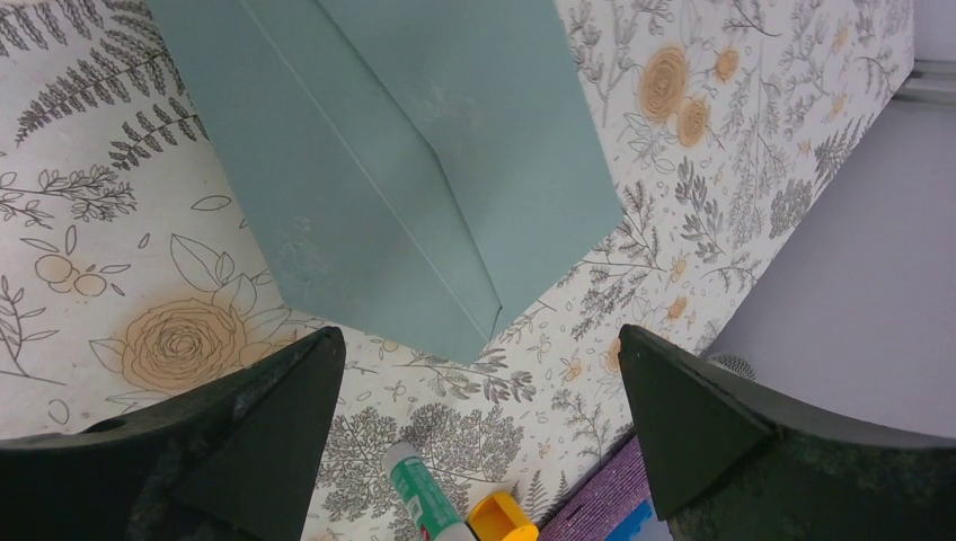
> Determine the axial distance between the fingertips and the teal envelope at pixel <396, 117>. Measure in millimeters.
Ignoring sideways offset, the teal envelope at pixel <396, 117> is ahead of the fingertips along the approach axis by 89 mm.
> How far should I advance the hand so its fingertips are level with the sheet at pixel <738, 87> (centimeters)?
Along where the gripper points, the separation between its tips and the sheet at pixel <738, 87> is 20.6 cm.
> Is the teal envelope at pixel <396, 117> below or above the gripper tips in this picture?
In the picture, the teal envelope at pixel <396, 117> is above the gripper tips.
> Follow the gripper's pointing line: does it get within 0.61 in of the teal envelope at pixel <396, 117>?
no
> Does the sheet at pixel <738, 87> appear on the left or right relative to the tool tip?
For alignment with the sheet at pixel <738, 87>, the direction of travel is right.
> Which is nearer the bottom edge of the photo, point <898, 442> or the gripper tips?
Point <898, 442> is nearer the bottom of the photo than the gripper tips.
